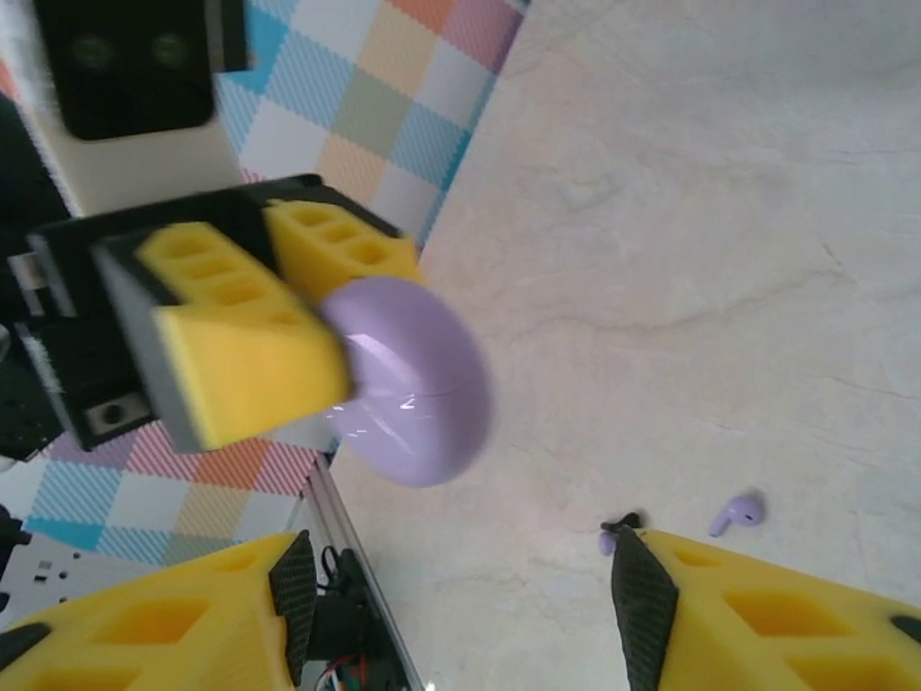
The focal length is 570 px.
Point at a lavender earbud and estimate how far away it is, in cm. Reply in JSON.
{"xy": [743, 510], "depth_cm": 30.6}
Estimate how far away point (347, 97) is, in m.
0.725
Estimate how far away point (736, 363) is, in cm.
34.4
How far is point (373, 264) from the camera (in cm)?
15.0
